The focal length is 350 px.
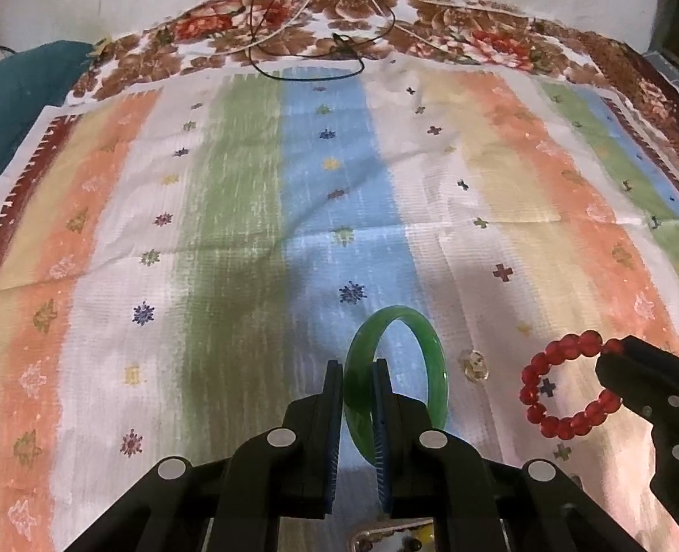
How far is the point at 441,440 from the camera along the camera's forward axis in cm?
7.5

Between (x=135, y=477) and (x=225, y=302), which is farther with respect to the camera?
(x=225, y=302)

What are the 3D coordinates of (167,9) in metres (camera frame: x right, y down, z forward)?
(-0.439, -0.667, 0.616)

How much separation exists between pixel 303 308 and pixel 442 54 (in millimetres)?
625

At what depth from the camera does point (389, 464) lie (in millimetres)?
72

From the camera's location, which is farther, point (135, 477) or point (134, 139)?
point (134, 139)

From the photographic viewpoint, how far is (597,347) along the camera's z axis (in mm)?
132

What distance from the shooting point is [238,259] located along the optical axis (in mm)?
316

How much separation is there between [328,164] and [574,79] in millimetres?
706

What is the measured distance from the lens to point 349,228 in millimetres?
335

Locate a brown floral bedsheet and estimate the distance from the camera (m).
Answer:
[465, 34], 0.630 m

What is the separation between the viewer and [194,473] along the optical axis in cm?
6.6

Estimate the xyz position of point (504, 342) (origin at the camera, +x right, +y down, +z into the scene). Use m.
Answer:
(0.137, 0.055, 0.269)

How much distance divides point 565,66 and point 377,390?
36.42 inches

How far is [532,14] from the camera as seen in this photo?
691mm

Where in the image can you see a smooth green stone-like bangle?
(396, 367)

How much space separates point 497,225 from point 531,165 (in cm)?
14.8

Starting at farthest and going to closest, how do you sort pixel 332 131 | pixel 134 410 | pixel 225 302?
pixel 332 131 → pixel 225 302 → pixel 134 410

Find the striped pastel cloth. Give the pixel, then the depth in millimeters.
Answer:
(235, 195), 363 millimeters

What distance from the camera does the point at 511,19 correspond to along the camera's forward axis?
0.678 metres
